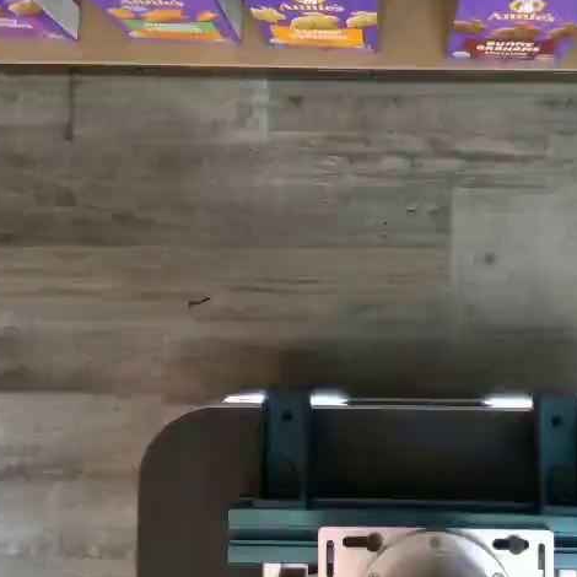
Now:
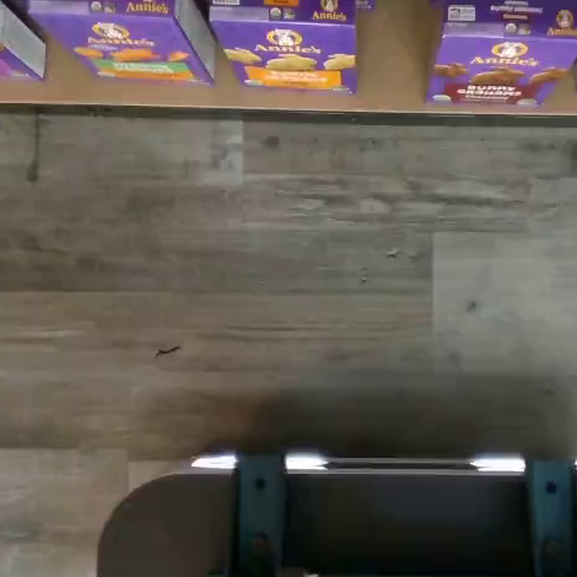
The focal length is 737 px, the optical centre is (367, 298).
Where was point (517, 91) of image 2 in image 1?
[535, 47]
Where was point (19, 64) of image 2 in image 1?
[54, 25]
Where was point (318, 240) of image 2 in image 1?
[340, 195]
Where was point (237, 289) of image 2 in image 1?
[263, 243]
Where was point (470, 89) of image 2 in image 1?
[489, 45]
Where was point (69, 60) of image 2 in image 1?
[102, 21]
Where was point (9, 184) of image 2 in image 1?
[46, 143]
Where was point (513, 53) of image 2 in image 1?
[531, 8]
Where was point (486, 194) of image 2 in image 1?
[504, 150]
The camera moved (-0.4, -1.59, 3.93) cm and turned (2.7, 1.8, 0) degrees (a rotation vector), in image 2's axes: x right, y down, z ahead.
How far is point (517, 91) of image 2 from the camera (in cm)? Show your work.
In image 1: (535, 47)
Lens distortion: small
Without the rotation = (535, 47) rotated by (-2.7, -1.8, 0) degrees = (509, 87)
Disparity in x = 509 - 517 = -8 px, too small to triangulate
Estimated depth ≈ 84.6 cm
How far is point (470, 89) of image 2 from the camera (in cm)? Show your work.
In image 1: (489, 45)
Lens distortion: small
Without the rotation = (489, 45) rotated by (-2.7, -1.8, 0) degrees = (464, 84)
Disparity in x = 464 - 470 = -6 px, too small to triangulate
Estimated depth ≈ 84.2 cm
